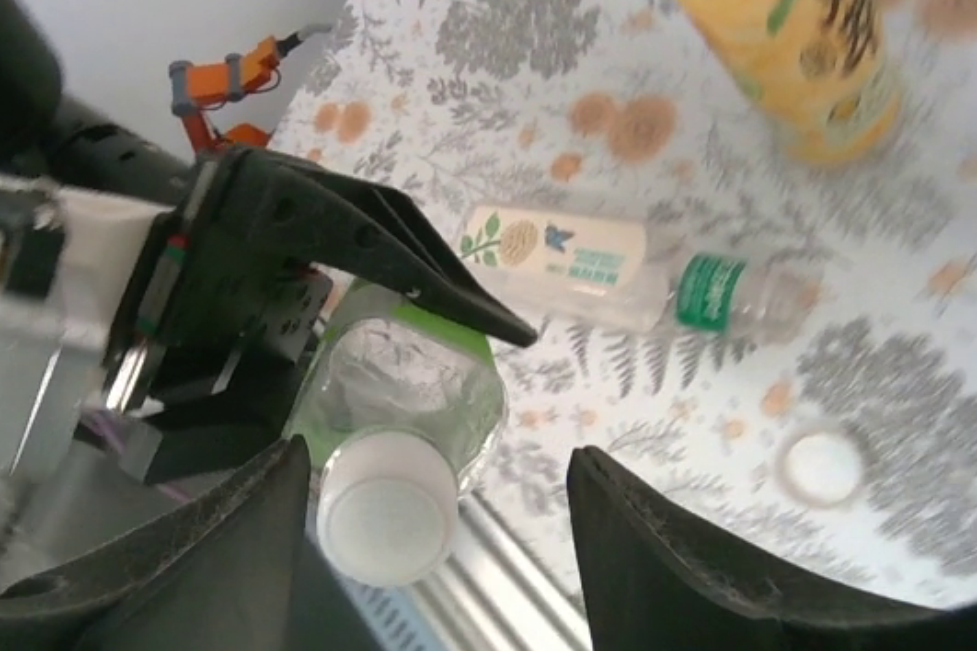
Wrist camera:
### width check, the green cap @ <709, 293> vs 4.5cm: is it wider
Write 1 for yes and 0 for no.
0

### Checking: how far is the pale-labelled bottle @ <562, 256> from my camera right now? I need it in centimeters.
40.8cm.

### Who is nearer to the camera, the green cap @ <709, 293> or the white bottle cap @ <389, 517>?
The white bottle cap is nearer the lens.

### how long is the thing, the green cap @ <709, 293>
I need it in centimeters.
Around 3.9cm, longest side.

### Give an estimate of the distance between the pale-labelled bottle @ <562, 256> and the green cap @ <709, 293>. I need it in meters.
Roughly 0.083m.

